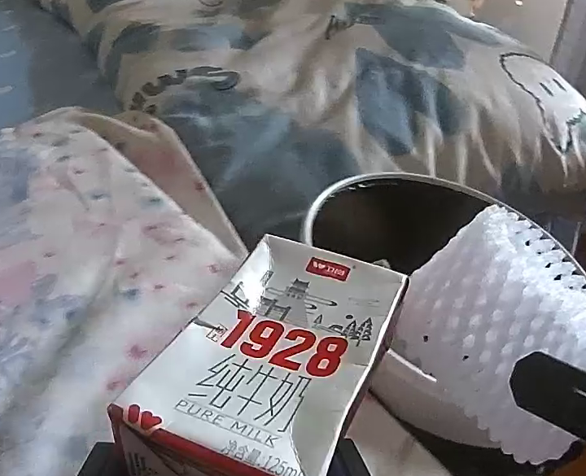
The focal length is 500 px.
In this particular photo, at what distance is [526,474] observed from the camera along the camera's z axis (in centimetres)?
21.4

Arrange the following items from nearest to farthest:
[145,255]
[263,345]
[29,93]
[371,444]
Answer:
[263,345] → [371,444] → [145,255] → [29,93]

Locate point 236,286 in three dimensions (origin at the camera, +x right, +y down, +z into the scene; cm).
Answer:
(-1.5, 1.3, 13.4)

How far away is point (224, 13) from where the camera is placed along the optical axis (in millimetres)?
712

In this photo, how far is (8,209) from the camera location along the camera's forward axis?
0.289 meters

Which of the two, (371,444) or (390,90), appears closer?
(371,444)

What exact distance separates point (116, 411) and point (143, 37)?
2.029 ft

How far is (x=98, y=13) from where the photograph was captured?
0.832 metres

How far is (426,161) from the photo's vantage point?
0.413 metres

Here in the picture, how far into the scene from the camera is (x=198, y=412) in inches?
3.77

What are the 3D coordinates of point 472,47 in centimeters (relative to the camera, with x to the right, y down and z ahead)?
(22.1, -23.6, 55.5)

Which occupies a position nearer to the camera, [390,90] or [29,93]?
[390,90]

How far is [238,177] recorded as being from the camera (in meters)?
0.364

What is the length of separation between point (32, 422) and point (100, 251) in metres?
0.114

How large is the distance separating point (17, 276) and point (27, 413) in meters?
0.093

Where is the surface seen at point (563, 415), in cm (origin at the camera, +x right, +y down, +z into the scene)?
(8.2, 4.8, 12.7)

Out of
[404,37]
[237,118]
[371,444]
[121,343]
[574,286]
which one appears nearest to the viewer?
[574,286]

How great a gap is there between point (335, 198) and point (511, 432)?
0.189 metres

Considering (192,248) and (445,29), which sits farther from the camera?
(445,29)

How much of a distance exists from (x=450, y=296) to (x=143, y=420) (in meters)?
0.103

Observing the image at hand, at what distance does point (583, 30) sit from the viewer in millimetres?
709

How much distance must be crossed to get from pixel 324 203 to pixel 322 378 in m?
0.200

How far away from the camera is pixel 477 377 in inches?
6.02
